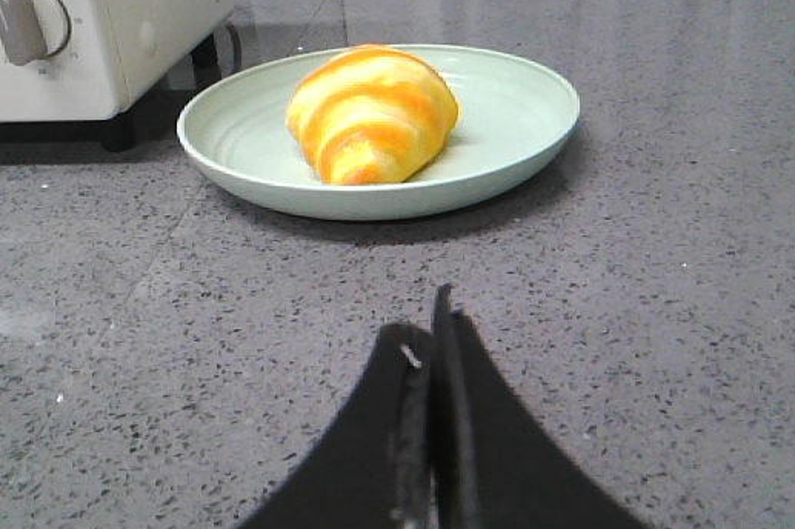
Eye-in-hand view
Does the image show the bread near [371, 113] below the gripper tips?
No
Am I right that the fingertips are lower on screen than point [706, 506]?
No
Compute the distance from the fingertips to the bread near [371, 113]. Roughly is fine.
Approx. 23cm
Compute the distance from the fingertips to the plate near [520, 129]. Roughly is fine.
Approx. 29cm
